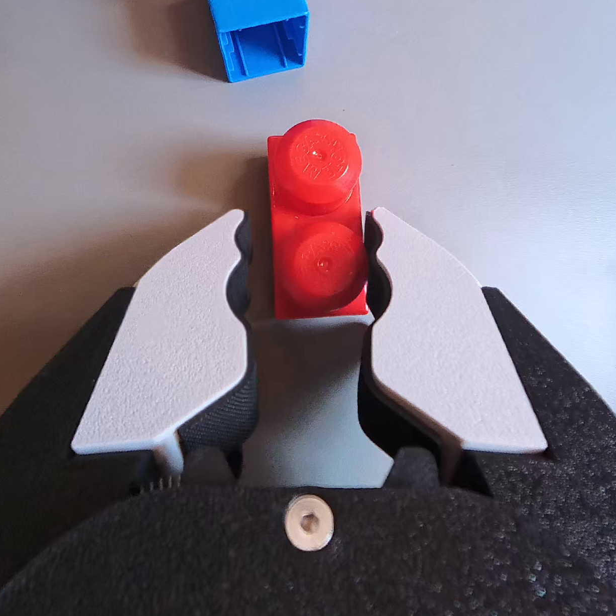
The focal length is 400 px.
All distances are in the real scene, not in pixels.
Input: Distance from the spot at pixel (455, 510) to the spot at pixel (598, 596)?
Output: The estimated distance from the spot at pixel (455, 510) to the spot at pixel (598, 596) is 15mm.
Input: Distance from the spot at pixel (392, 341) to the spot at pixel (225, 449)?
Output: The estimated distance from the spot at pixel (392, 341) to the spot at pixel (225, 449) is 37mm.
Input: Distance from the spot at pixel (516, 505) to the spot at pixel (550, 122)?
Output: The estimated distance from the spot at pixel (516, 505) to the spot at pixel (550, 122) is 160mm.
